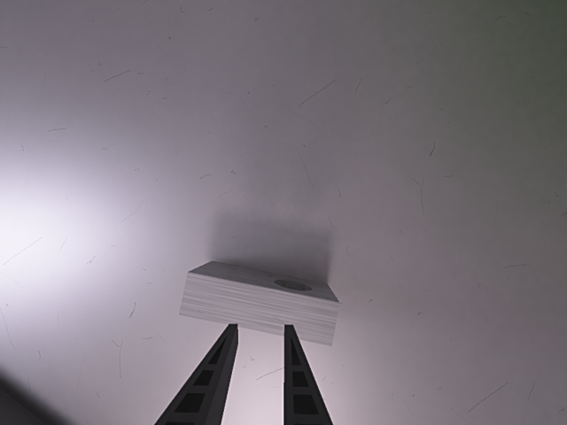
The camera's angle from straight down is 3°.
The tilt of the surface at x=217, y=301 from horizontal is 0°.
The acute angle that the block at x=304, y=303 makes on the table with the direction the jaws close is 10°.
